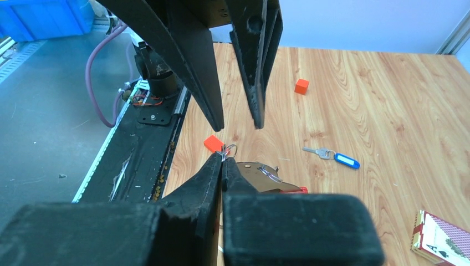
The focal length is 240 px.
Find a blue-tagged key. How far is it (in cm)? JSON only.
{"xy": [341, 158], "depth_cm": 44.7}
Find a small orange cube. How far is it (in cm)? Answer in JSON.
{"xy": [302, 83], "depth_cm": 55.8}
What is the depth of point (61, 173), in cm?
43.2
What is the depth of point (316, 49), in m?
0.688
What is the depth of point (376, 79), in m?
0.604
